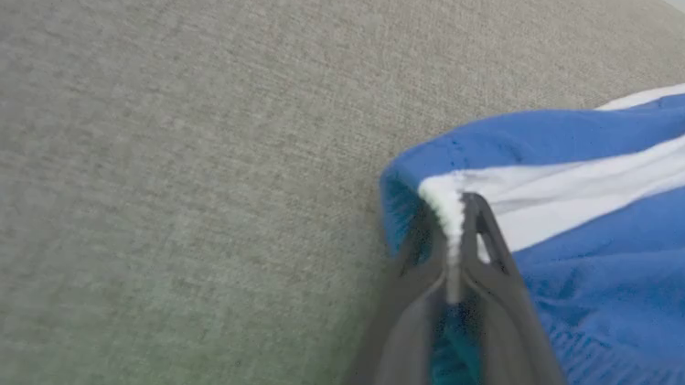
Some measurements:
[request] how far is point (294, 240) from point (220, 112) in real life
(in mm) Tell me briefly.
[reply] Roughly 36 millimeters.
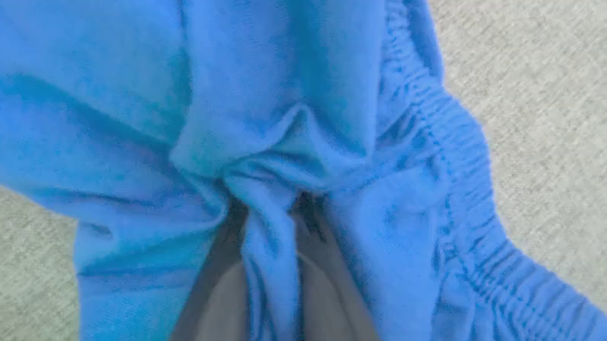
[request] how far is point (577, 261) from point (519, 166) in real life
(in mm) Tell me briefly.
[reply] Roughly 39 millimeters.
